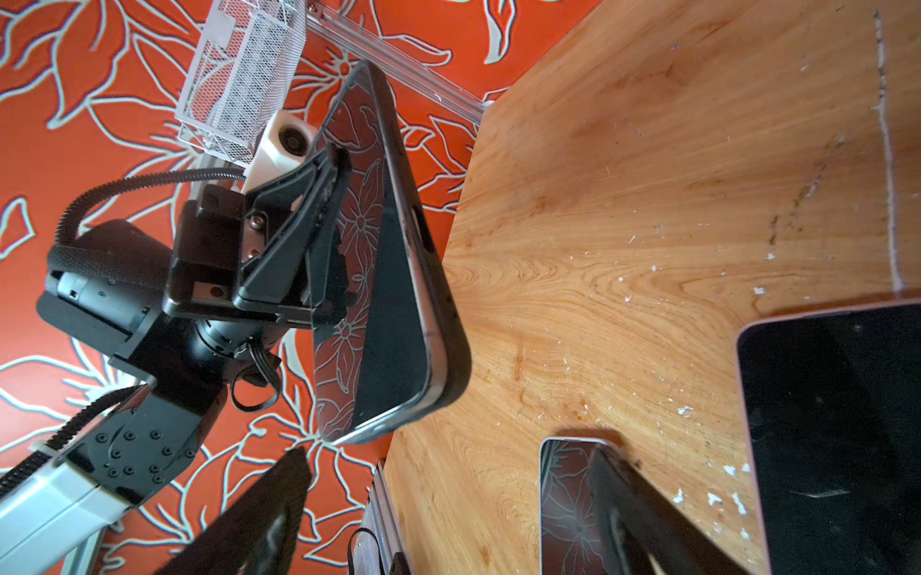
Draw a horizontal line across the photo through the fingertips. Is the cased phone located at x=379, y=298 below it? No
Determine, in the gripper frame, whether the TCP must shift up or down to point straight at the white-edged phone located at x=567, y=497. Down
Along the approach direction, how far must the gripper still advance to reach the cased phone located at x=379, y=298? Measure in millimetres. 37 mm
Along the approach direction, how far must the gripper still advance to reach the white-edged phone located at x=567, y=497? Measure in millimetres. 80 mm
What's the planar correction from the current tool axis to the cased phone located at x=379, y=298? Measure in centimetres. Left 2.3 cm and up 3.0 cm
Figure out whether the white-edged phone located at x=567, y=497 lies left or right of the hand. Right
